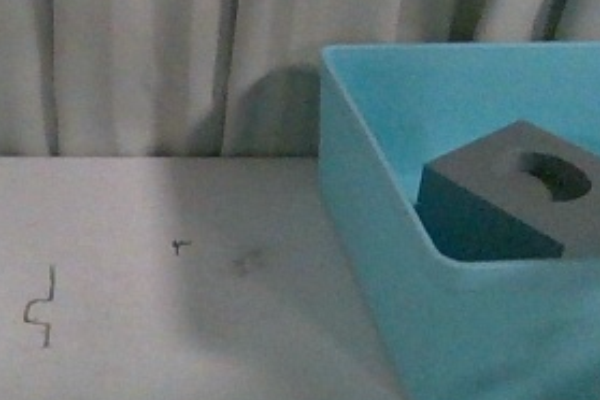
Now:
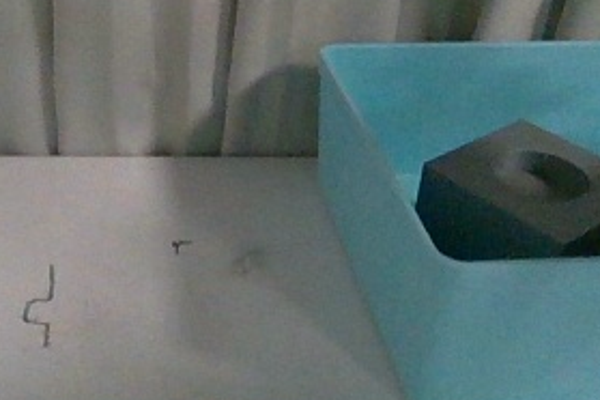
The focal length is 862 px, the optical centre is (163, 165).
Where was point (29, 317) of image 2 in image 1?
[29, 317]
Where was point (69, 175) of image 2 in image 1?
[70, 175]
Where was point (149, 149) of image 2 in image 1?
[149, 150]
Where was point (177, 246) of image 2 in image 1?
[177, 246]
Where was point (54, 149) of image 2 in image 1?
[55, 150]
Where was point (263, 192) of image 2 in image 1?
[263, 193]
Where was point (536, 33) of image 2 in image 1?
[537, 34]
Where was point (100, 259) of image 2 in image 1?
[100, 259]
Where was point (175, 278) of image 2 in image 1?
[175, 278]
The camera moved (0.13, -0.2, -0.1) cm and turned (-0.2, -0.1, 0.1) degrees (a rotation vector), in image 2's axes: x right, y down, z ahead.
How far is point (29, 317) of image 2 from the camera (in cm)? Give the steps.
In image 1: (29, 317)
Lens distortion: small
Corrected for the turn = (29, 317) rotated by (0.2, 0.1, -0.1) degrees = (31, 314)
Disparity in y = 314 − 317 = -3 px, too small to triangulate
Depth ≈ 48.5 cm
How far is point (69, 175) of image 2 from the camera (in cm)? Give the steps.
In image 1: (70, 175)
Lens distortion: small
Corrected for the turn = (70, 175) rotated by (0.2, 0.1, -0.1) degrees = (72, 172)
Disparity in x = 72 − 69 = 3 px, too small to triangulate
Depth ≈ 61.2 cm
